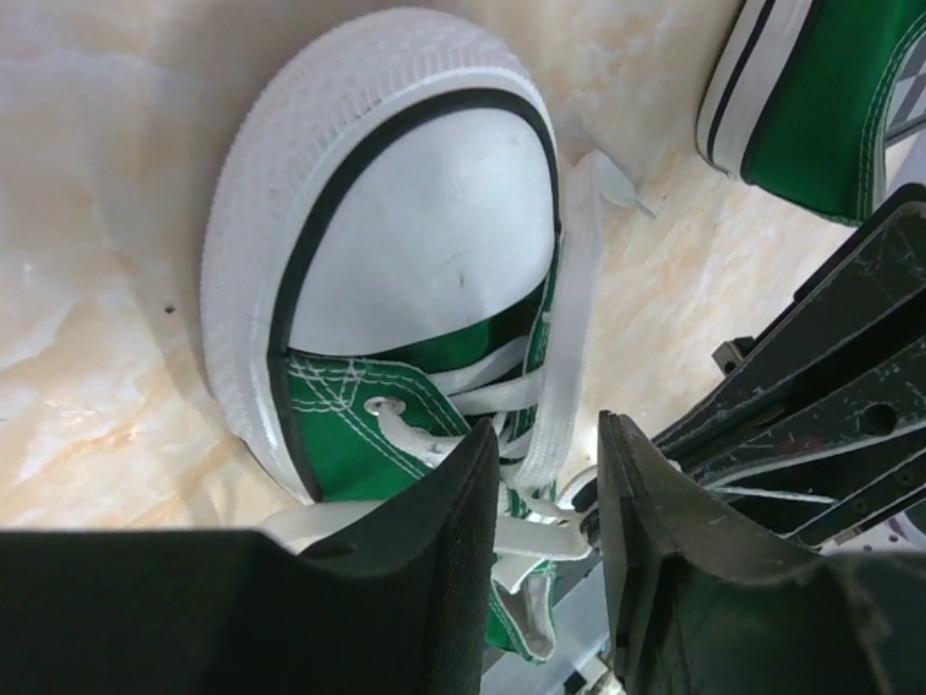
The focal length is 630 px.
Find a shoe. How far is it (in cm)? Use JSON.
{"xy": [398, 285], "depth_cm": 12.5}
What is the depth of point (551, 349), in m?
0.16
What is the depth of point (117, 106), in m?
0.11
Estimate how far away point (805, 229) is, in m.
0.48
